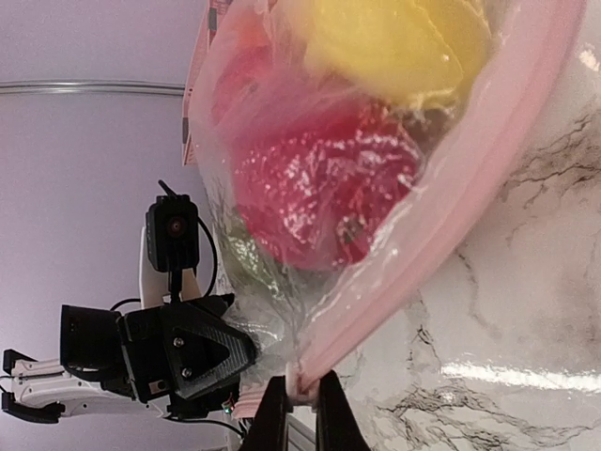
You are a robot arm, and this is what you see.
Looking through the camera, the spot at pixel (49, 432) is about 54 centimetres away.
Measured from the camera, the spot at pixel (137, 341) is 19 centimetres away.
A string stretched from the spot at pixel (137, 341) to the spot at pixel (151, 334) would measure 1 centimetre.
